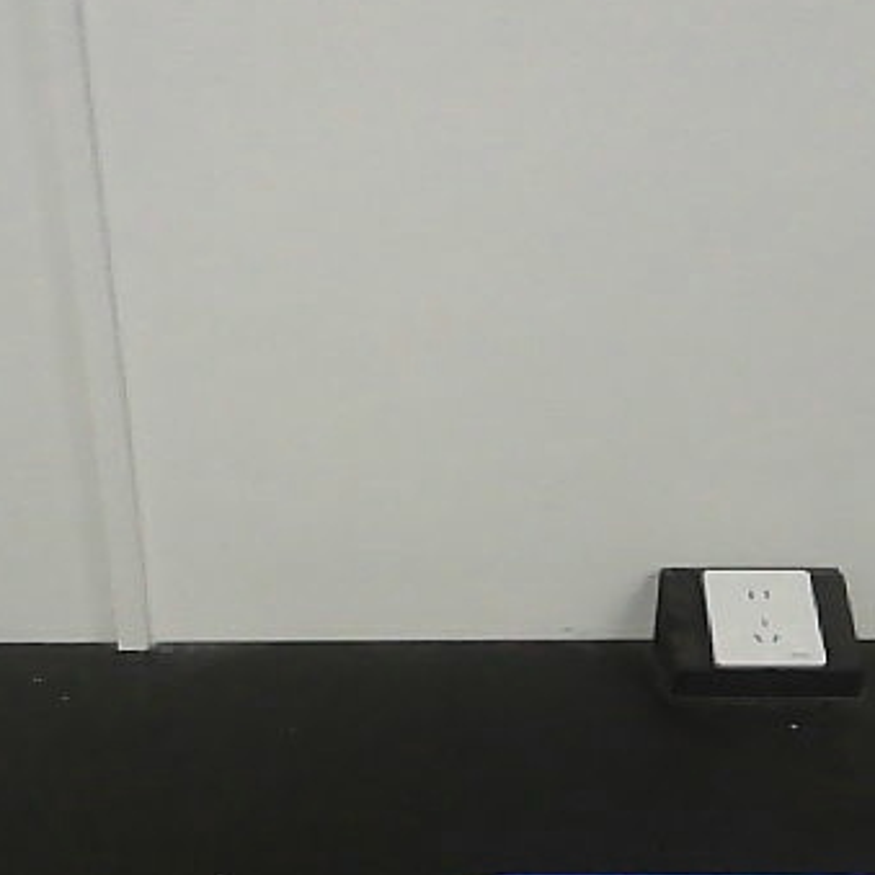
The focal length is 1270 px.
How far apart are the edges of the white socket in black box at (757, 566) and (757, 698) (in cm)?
10.9
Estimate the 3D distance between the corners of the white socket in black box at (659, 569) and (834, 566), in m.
0.144
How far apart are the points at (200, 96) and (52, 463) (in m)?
0.303
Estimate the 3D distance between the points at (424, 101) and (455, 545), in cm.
34.4
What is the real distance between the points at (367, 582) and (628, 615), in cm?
21.9
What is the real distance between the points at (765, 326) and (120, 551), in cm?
53.3
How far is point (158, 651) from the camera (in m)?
1.051
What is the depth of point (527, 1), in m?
0.865
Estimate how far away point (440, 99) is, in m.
0.888
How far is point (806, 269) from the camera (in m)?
0.941
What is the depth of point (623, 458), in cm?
100.2
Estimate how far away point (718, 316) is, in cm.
95.4
